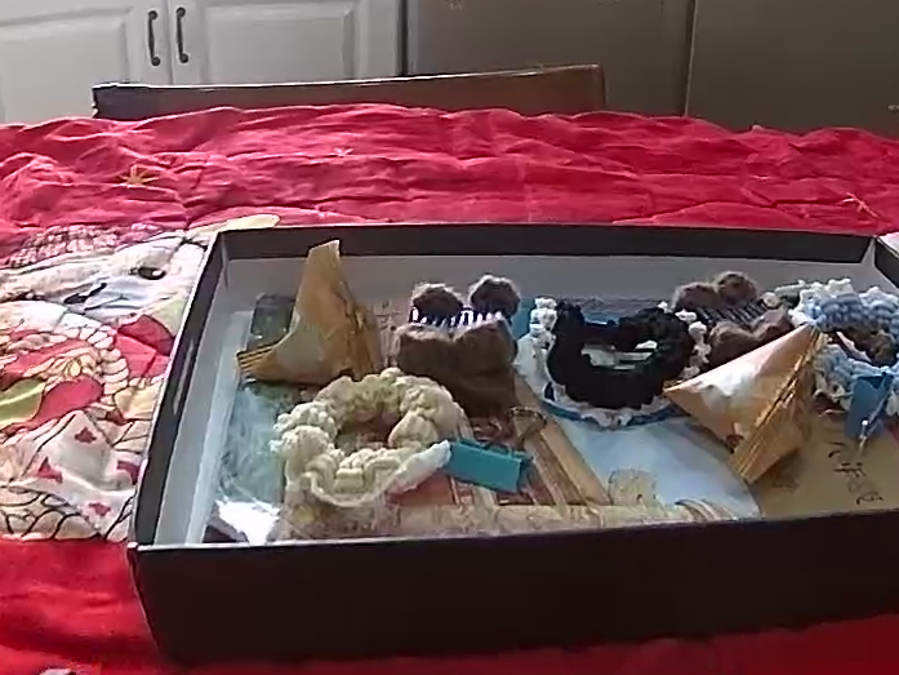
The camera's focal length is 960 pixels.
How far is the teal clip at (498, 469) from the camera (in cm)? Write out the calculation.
Real size ≈ 2.7 cm
Edges: (448, 456), (529, 477)
Size in pixels = √((529 - 448)² + (477 - 456)²) = 84 px
Depth = focal length · real size / size in pixels = 960 · 2.7 / 84 = 30.9 cm
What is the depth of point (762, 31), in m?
1.391
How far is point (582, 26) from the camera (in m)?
1.397
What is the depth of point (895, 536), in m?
0.249
